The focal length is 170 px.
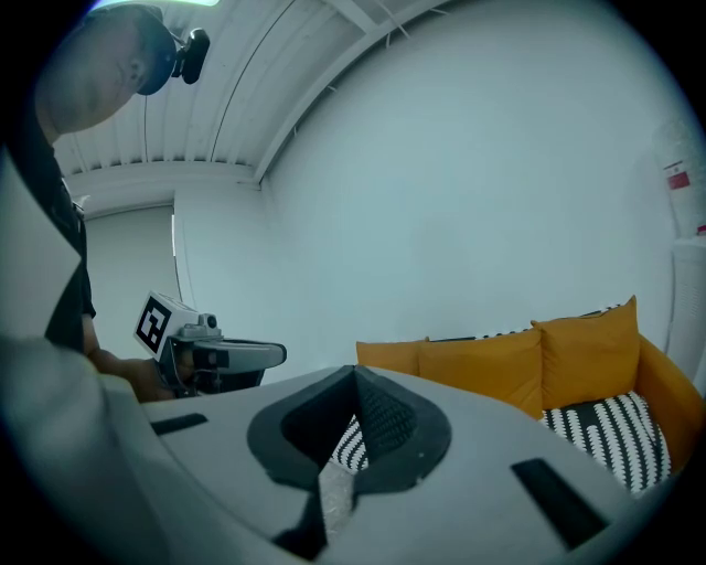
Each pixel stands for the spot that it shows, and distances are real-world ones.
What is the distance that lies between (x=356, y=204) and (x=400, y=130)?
54.5 cm

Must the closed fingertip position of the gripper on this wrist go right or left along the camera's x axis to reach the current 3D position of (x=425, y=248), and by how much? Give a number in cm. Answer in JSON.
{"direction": "right", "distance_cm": 38.0}

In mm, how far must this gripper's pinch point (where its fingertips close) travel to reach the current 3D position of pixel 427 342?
768

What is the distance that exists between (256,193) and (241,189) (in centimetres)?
19.7

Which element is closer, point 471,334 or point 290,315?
point 471,334

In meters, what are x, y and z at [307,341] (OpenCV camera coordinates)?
(-0.531, 0.649, 1.747)

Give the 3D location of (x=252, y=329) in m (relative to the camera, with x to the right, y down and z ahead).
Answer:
(-0.972, 0.439, 1.395)

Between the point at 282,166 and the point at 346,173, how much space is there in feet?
3.359

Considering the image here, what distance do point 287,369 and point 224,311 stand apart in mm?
827

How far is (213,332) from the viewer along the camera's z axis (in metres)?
0.195

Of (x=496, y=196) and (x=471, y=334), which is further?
(x=471, y=334)

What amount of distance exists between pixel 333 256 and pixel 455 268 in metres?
0.857

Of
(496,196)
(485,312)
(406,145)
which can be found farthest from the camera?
(406,145)

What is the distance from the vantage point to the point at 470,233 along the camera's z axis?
2.243ft

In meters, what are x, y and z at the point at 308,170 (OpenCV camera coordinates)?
(-0.425, -1.017, 1.312)

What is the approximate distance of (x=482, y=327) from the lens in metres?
0.708

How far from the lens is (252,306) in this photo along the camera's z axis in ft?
4.756

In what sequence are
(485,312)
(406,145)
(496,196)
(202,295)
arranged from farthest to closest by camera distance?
(202,295) > (406,145) > (485,312) > (496,196)

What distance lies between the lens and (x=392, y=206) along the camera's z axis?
0.917 metres

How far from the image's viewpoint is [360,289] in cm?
118.2

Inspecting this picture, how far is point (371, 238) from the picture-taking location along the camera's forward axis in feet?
3.446

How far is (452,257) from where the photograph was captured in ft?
2.493

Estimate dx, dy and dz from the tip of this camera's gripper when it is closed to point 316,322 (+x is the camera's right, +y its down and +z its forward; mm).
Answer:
(-380, 342, 1490)

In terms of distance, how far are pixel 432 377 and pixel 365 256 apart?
0.803 m

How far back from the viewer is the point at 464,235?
0.701m

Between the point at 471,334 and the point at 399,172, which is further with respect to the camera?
the point at 399,172

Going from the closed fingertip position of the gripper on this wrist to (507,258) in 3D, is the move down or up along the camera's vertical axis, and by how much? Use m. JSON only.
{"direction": "up", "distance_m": 0.161}
